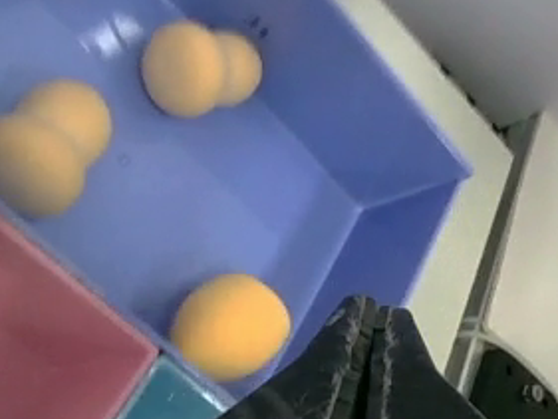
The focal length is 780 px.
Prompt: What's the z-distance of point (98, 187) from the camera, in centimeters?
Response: 33 centimetres

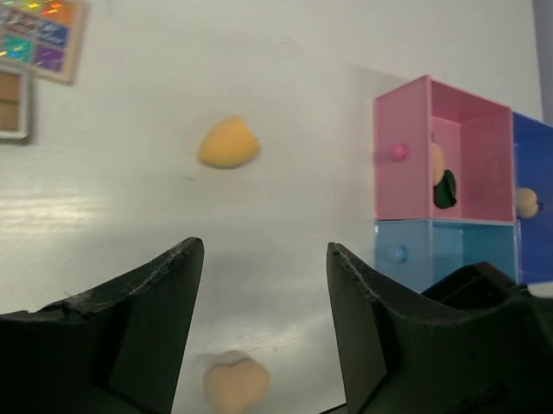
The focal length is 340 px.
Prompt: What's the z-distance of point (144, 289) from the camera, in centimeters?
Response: 9 centimetres

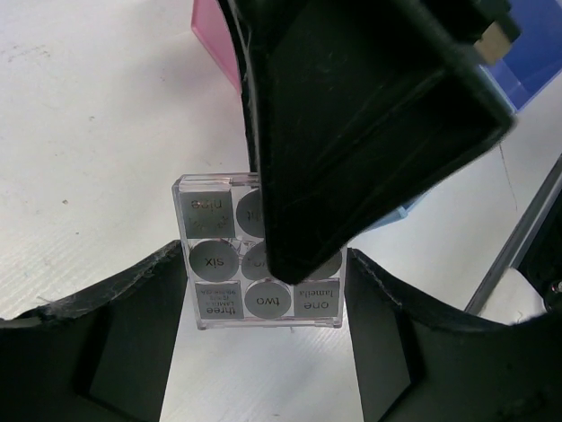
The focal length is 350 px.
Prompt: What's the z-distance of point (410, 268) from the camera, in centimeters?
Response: 31 centimetres

